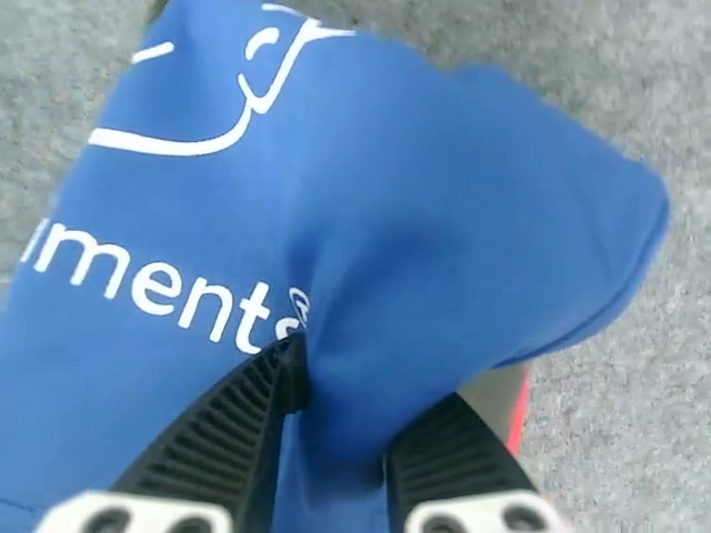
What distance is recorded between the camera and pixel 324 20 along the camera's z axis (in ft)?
0.59

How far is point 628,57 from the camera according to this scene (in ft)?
0.67

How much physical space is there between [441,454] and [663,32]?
0.665ft

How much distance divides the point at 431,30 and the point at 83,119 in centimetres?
12.7

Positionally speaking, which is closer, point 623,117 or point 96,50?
point 96,50

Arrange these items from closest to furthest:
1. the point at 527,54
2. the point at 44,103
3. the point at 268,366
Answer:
the point at 268,366 → the point at 44,103 → the point at 527,54

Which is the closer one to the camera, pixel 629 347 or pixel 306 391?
pixel 306 391

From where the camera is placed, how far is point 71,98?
0.17 m

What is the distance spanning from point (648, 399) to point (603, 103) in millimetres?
132

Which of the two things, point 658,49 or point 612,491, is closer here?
point 658,49

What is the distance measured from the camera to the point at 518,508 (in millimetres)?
75

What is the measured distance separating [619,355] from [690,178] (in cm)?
8.1

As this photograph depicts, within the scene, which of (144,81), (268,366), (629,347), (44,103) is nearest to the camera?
(268,366)

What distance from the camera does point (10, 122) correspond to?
0.17 meters

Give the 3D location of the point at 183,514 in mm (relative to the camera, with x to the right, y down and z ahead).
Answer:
(-26, 35, 72)

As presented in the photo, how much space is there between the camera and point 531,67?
197 mm

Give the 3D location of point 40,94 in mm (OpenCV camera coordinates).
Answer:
(-108, -57, 167)

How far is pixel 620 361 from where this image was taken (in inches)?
8.75

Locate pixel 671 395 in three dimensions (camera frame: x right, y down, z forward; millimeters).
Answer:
(140, 59, 230)

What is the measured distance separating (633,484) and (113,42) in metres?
0.28

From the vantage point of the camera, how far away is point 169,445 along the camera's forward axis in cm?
8.7

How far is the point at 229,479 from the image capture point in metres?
0.08

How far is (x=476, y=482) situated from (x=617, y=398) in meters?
0.17
